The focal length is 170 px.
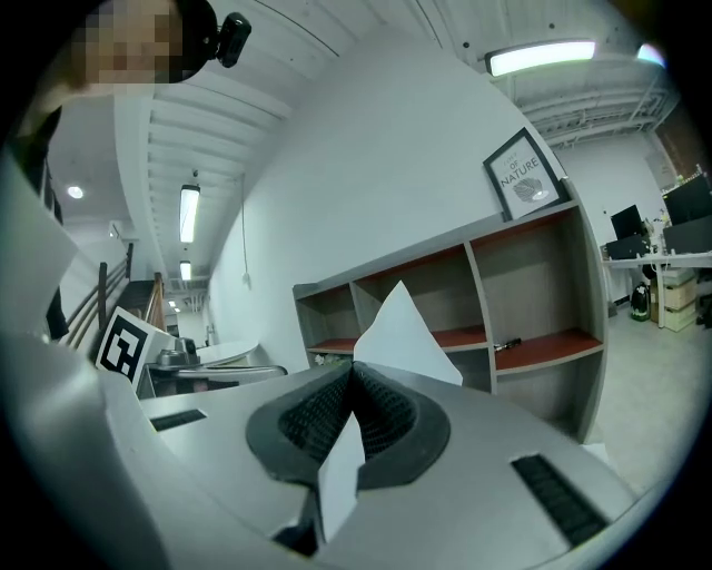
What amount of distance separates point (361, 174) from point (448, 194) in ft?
1.133

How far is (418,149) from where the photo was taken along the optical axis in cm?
44.4

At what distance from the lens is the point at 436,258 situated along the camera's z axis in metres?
0.414

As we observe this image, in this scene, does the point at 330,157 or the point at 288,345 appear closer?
the point at 330,157

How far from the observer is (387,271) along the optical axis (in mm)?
449

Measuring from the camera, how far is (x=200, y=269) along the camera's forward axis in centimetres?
326.2

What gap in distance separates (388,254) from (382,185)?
0.247 m

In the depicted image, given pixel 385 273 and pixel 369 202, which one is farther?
pixel 369 202

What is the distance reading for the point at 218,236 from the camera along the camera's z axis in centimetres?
237.5

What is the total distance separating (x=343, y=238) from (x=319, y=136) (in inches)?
24.88

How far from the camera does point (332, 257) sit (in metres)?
0.697

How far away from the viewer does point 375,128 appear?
52.7cm

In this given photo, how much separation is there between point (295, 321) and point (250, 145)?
1.754m

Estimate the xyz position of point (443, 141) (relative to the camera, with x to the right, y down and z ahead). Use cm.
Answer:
(26.5, -43.0, 39.4)

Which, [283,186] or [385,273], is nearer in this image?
[385,273]

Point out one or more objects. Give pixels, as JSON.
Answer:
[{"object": "paper", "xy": [406, 328]}]

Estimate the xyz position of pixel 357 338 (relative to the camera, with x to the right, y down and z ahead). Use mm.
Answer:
(2, 219, 618)

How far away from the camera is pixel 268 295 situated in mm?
1110
